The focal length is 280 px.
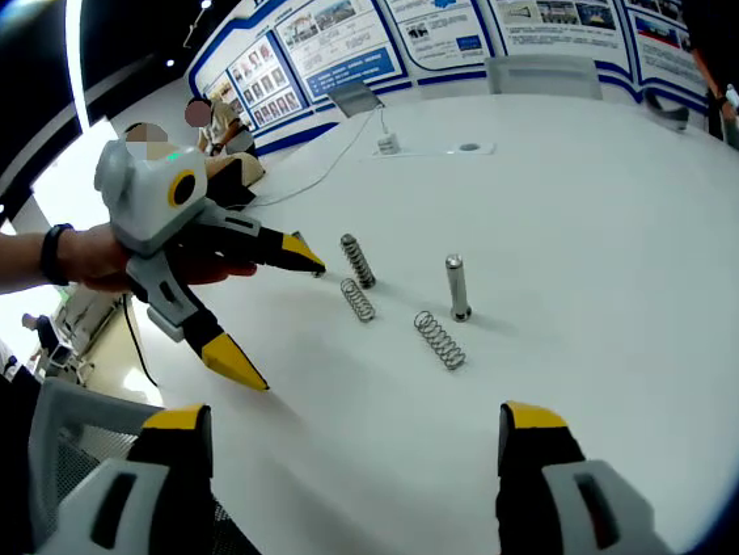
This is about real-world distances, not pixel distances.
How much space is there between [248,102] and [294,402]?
3899 mm

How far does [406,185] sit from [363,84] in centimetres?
198.3

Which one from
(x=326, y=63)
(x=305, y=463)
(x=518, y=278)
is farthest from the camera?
(x=326, y=63)

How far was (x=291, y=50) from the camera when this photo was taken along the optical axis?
2.012 meters

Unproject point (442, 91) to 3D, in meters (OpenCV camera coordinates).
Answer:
(0.597, -1.481, 1.781)

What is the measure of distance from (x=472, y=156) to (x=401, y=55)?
2.030m

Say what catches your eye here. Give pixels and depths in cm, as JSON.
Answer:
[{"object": "springs", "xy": [355, 298], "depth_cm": 25.1}]

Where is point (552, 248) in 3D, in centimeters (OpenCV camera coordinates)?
(17.3, -2.7, 21.9)

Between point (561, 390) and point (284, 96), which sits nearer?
point (561, 390)

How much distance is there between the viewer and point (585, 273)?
0.185 meters

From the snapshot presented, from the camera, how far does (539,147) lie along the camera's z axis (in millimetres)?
366

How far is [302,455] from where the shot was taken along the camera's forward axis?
162 mm

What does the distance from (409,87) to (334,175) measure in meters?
1.967

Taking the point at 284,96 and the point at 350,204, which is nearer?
the point at 350,204

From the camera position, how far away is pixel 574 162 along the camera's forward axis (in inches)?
12.08

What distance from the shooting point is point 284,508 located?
0.132m

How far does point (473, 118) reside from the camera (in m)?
0.570

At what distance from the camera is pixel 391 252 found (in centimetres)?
29.5
